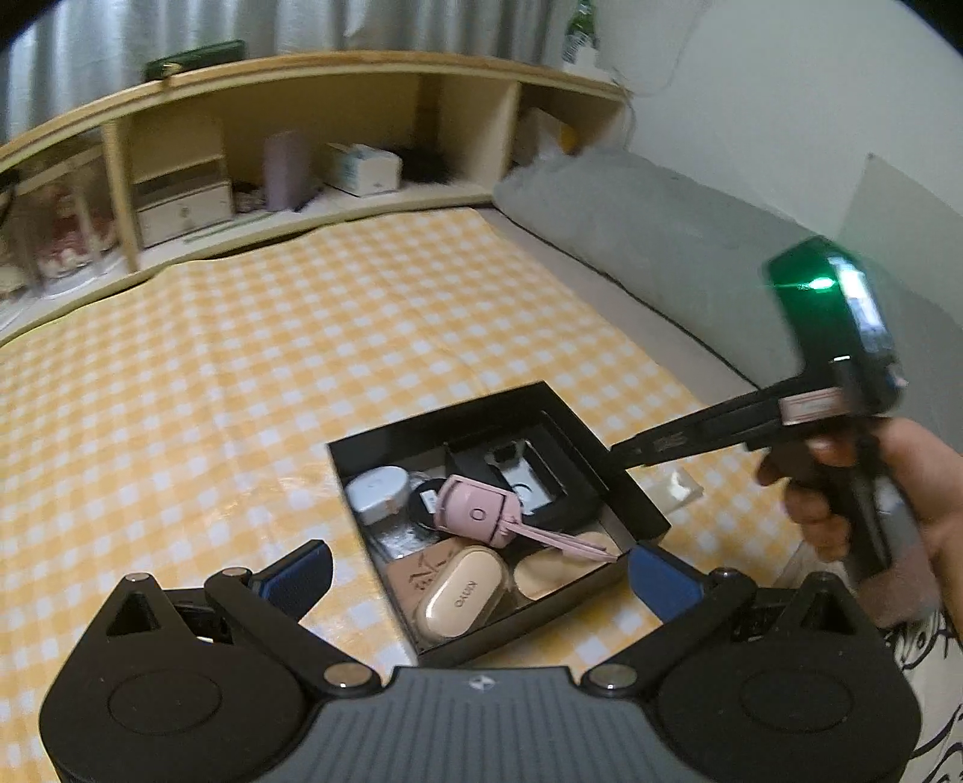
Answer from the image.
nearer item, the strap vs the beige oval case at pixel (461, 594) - The beige oval case
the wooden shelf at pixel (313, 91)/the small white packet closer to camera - The small white packet
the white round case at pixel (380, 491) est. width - 0.05 meters
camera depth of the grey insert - 0.38 meters
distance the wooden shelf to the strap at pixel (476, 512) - 0.88 meters
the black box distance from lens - 0.36 meters
